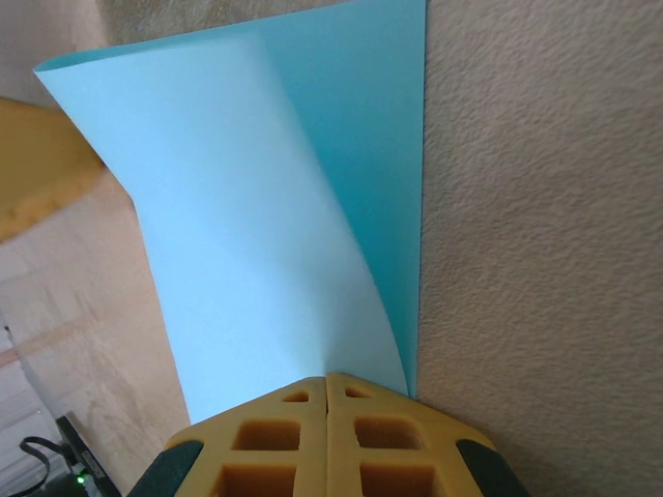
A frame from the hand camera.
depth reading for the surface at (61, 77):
119 millimetres
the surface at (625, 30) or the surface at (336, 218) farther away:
The surface at (336, 218)
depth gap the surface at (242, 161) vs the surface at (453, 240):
24 millimetres
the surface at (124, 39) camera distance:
100 millimetres
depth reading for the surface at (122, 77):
101 millimetres
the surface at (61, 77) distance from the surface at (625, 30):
137 millimetres
